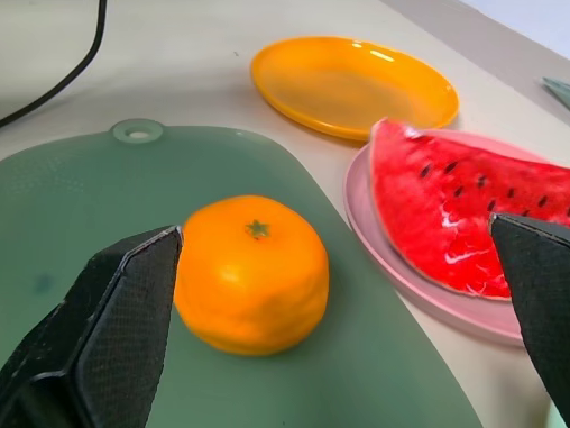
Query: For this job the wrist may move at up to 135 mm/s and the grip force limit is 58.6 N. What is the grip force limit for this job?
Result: The grip force limit is 58.6 N.
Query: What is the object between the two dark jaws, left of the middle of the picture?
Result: A round orange fruit, like a mandarin
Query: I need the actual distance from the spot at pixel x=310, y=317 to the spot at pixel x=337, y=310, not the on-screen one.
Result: ~1.5 inches
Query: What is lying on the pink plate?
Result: A red watermelon slice
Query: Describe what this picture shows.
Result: A gripper's dark jaws are around an orange fruit on a green mat, with a watermelon slice on a pink plate and an empty orange plate nearby on a pale table.
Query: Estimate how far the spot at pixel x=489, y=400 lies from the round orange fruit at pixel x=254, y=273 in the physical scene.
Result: ~5.1 inches
